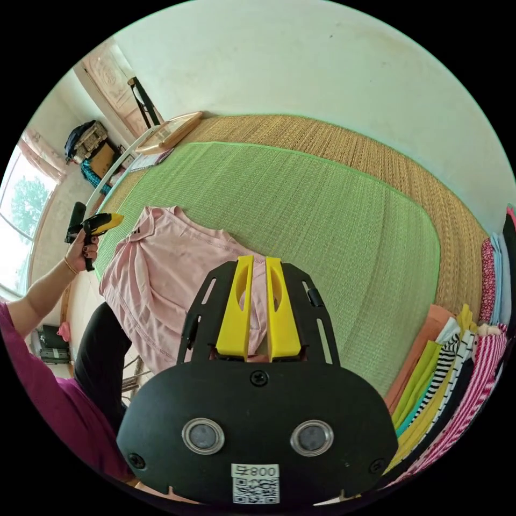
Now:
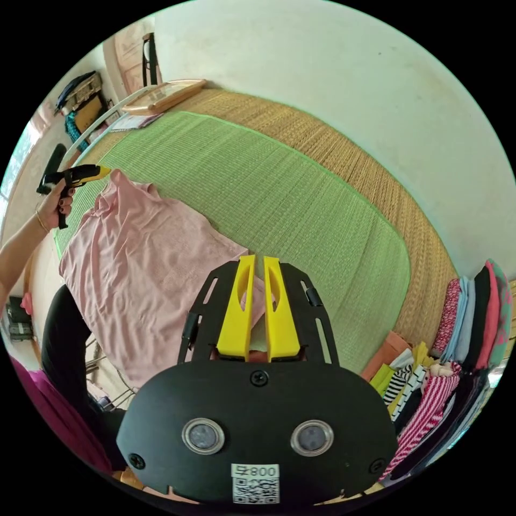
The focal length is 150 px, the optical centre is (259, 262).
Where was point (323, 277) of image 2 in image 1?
[345, 257]
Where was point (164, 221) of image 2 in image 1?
[191, 234]
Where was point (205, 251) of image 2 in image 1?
[229, 251]
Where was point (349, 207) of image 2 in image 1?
[358, 188]
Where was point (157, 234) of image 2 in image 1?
[186, 245]
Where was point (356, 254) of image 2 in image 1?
[375, 229]
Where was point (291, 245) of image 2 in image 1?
[307, 232]
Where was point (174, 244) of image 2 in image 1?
[202, 250]
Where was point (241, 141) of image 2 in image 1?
[246, 156]
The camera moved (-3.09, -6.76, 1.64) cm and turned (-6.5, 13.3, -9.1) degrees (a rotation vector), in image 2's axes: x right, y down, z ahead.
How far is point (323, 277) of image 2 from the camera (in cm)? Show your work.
Same point in image 1: (345, 257)
Lens distortion: too large to triangulate
Depth by eye ≈ 38.5 cm
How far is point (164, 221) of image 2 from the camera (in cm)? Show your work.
Same point in image 1: (191, 234)
Lens distortion: too large to triangulate
Depth by eye ≈ 37.4 cm
